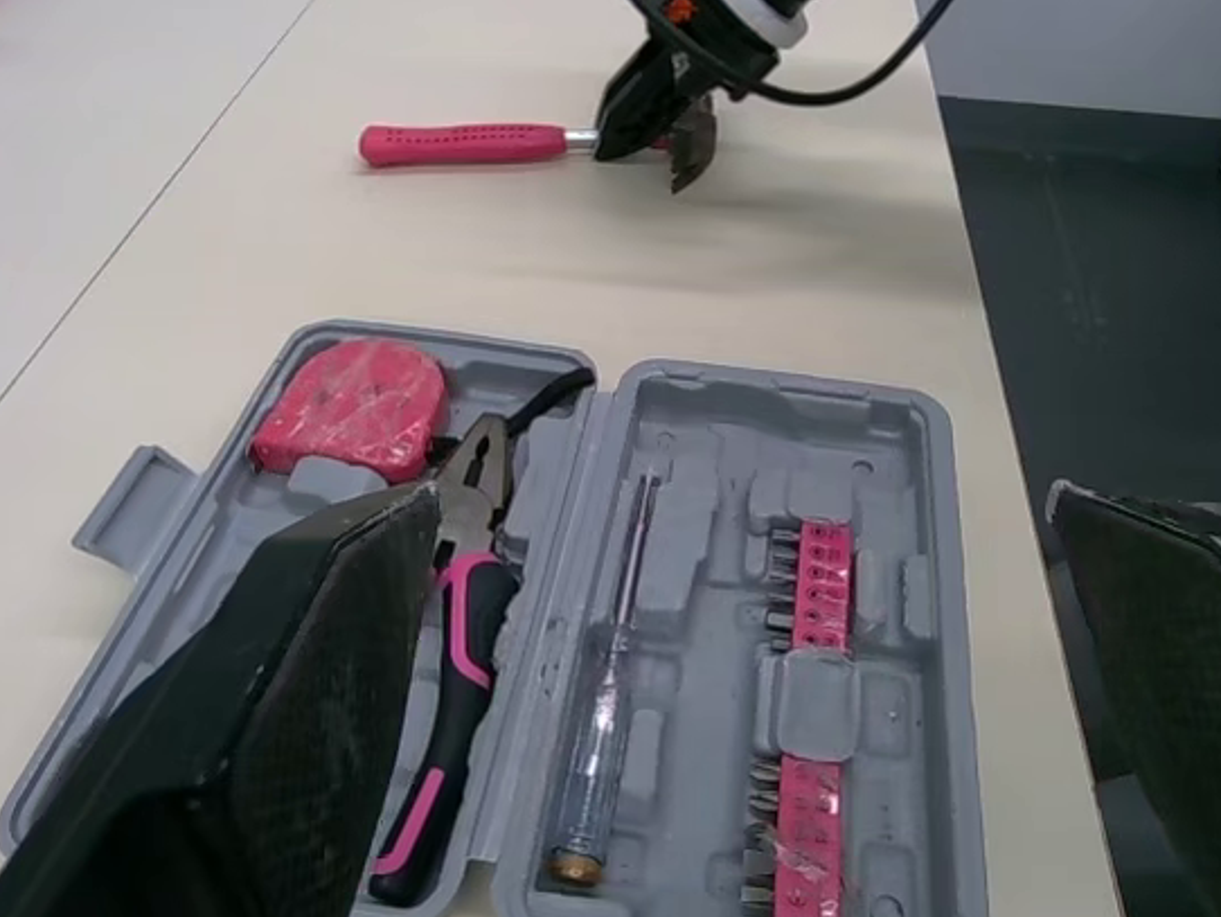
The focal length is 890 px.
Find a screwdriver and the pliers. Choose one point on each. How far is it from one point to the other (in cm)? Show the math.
Screwdriver: pixel (595, 760), depth ≈ 24.0 cm
Pliers: pixel (476, 582), depth ≈ 26.5 cm
Gap across the image ≈ 5.8 cm
Depth gap = 26.5 - 24.0 = 2.5 cm
Total distance = sqrt(gap across the image^2 + depth gap^2) = sqrt(5.8^2 + 2.5^2) = 6.3 cm
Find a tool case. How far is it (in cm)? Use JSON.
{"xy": [755, 456], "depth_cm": 31.8}
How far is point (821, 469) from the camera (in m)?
0.314
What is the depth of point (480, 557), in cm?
27.1
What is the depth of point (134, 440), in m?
0.330
